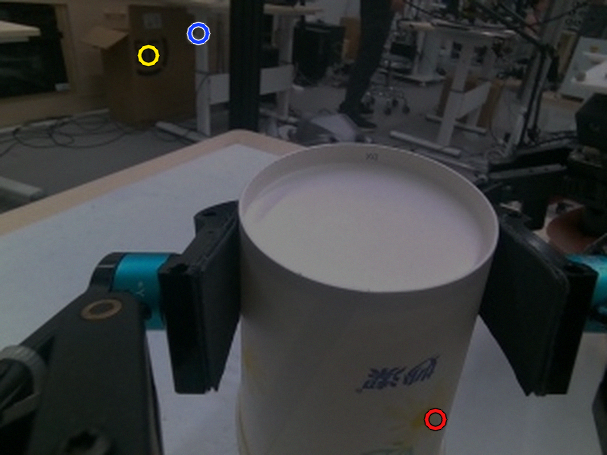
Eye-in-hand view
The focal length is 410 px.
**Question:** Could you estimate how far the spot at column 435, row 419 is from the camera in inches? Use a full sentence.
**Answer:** The camera's distance to the spot at column 435, row 419 comes out to 3.6 inches.

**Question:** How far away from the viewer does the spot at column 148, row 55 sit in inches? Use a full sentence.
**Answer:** The estimated depth of the spot at column 148, row 55 from the camera is 91.7 inches.

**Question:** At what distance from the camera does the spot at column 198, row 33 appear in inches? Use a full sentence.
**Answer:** Along the camera's viewing axis, the spot at column 198, row 33 is 80.9 inches out.

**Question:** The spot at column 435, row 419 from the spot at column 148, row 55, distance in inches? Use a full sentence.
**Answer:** Taking depth into account, the spot at column 435, row 419 and the spot at column 148, row 55 are 102.8 inches apart.

